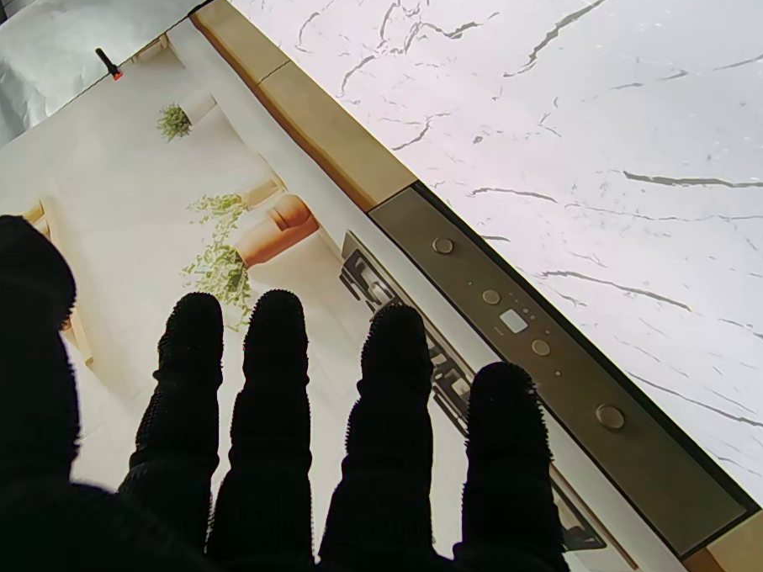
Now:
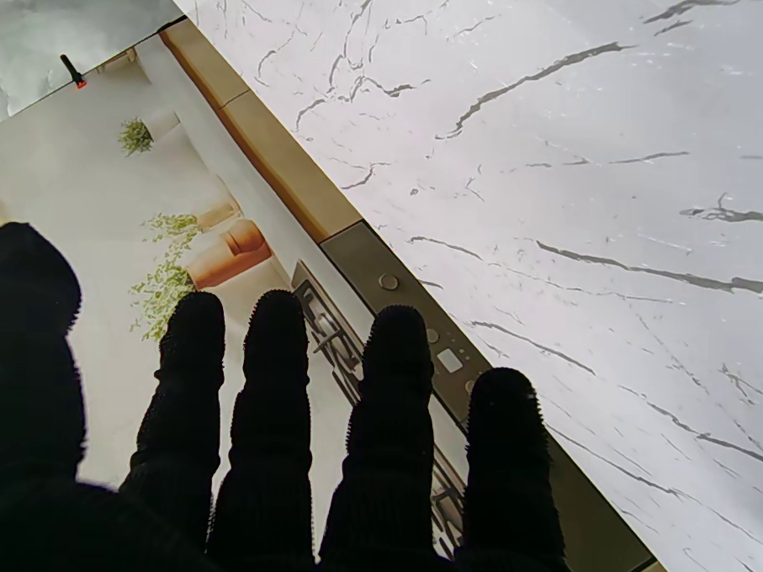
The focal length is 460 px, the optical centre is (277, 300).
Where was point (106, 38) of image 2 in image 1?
[135, 29]
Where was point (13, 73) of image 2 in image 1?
[48, 74]
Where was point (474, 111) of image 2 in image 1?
[550, 38]
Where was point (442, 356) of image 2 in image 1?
[504, 317]
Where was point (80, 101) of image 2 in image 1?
[117, 93]
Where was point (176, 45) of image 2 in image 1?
[207, 26]
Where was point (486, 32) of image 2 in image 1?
out of view
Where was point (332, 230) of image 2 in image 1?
[380, 197]
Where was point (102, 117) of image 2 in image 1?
[139, 106]
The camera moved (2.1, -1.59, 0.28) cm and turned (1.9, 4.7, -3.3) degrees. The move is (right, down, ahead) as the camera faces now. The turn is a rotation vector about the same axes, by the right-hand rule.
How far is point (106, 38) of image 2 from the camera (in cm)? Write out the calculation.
Same point in image 1: (135, 29)
Lens distortion: small
Corrected for the turn = (135, 29) rotated by (-1.9, -4.7, 3.3) degrees = (111, 33)
Shift in x = 111 − 106 = 5 px, too small to triangulate
Estimated depth ≈ 197.8 cm
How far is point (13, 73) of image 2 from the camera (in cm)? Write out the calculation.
Same point in image 1: (48, 74)
Lens distortion: small
Corrected for the turn = (48, 74) rotated by (-1.9, -4.7, 3.3) degrees = (17, 69)
Shift in x = 17 − 13 = 4 px, too small to triangulate
Estimated depth ≈ 221.8 cm
